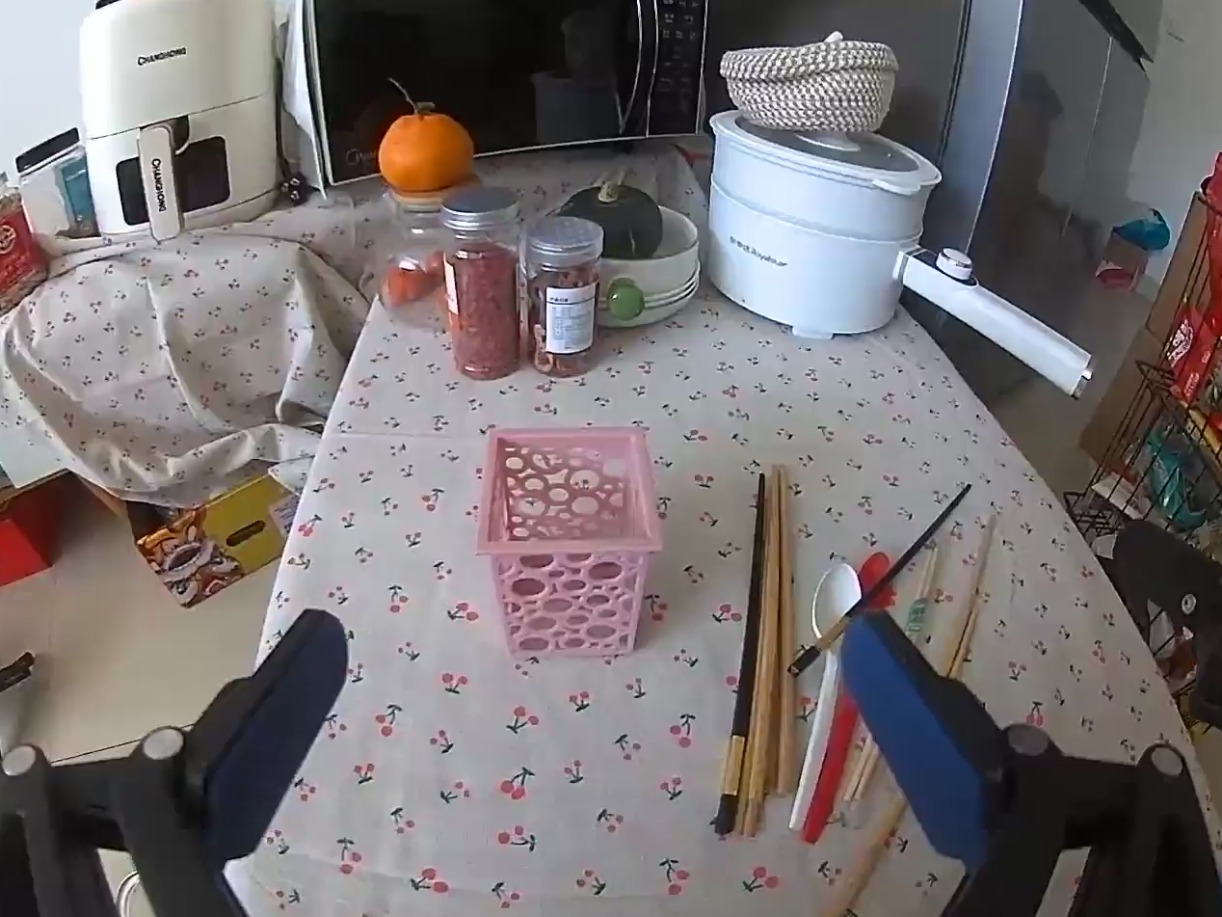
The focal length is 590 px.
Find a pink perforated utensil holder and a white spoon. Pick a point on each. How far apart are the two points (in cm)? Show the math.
Pink perforated utensil holder: at (567, 509), depth ≈ 32.3 cm
White spoon: at (839, 583), depth ≈ 34.0 cm
Gap across the image ≈ 17.5 cm
Depth gap = 34.0 − 32.3 = 1.7 cm
Straight-line distance = √(gap across the image² + depth gap²) = √(17.5² + 1.7²) = 17.6 cm
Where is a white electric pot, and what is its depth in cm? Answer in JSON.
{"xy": [812, 218], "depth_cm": 46.1}
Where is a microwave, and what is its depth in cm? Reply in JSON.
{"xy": [534, 35], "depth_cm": 50.9}
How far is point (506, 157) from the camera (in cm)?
62.7
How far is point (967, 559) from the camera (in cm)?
35.4
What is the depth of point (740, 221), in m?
0.512
